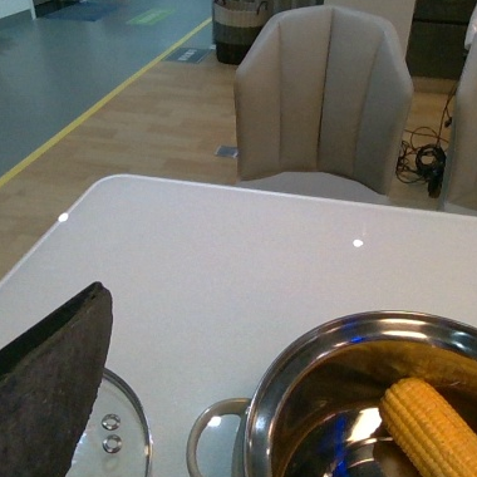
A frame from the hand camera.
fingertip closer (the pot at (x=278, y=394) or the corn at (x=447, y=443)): The pot.
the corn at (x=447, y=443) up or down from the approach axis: Down.
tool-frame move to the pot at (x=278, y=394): 0.3 cm left / 22.1 cm down / 15.6 cm forward.
